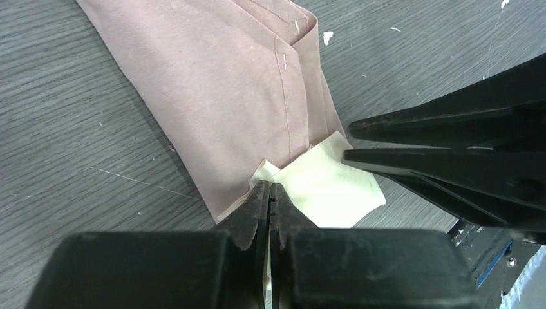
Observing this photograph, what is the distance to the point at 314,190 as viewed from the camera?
0.512 feet

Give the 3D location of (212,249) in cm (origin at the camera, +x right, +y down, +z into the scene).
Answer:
(-0.7, 1.1, 3.4)

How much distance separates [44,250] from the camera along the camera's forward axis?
112 millimetres

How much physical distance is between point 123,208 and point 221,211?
0.04m

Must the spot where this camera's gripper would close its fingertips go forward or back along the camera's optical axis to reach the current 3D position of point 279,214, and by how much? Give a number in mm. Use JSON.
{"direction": "back", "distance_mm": 53}

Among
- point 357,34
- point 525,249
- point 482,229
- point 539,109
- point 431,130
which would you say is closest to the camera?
point 539,109

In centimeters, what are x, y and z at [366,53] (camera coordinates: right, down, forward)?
(6.4, -7.1, 18.9)

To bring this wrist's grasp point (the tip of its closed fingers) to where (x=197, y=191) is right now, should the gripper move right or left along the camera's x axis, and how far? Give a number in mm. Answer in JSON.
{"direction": "left", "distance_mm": 35}

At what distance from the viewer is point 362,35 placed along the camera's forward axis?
0.615ft

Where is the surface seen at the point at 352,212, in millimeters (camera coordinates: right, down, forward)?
(48, 33, 166)

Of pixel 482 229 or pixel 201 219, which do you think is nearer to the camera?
pixel 201 219

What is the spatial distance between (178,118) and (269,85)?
0.165ft

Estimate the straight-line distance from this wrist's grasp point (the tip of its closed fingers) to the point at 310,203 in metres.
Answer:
0.03

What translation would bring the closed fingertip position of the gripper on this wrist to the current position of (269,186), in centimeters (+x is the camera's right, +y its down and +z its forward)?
(0.1, -0.3, -1.2)

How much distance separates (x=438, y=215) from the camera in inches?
9.19

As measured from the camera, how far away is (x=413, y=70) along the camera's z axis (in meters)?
0.21

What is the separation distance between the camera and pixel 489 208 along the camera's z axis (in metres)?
0.13

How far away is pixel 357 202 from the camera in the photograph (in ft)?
0.55

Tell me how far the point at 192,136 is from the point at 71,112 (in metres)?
0.05

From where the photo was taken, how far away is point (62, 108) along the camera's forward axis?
113 mm

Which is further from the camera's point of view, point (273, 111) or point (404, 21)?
point (404, 21)

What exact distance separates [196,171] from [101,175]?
0.04 meters

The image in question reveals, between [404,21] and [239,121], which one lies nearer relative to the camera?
[239,121]

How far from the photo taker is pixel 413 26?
211 millimetres

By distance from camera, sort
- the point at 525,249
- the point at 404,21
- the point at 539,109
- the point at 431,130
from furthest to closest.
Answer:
the point at 525,249
the point at 404,21
the point at 431,130
the point at 539,109

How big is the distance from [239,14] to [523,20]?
1.070 feet

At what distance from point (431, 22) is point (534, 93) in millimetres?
153
